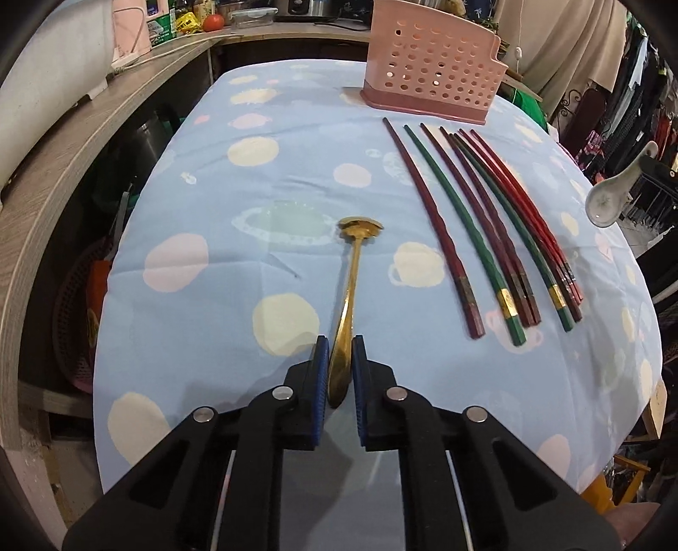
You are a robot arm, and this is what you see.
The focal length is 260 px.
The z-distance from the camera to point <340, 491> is 9.2 cm.
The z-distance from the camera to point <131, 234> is 14.7 cm.
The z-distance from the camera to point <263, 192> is 17.4 cm.
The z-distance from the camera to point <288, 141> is 20.8 cm.
